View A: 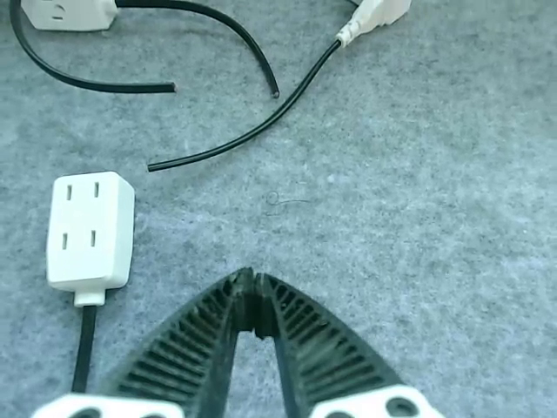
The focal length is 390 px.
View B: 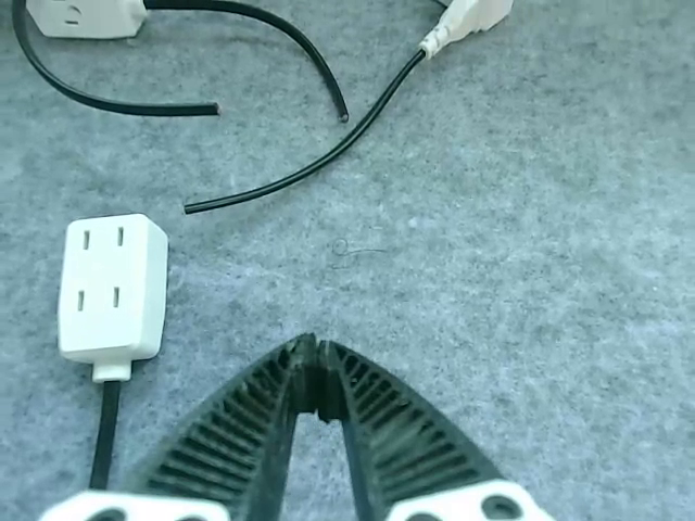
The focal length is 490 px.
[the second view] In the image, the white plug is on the left.
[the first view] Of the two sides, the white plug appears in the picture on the left.
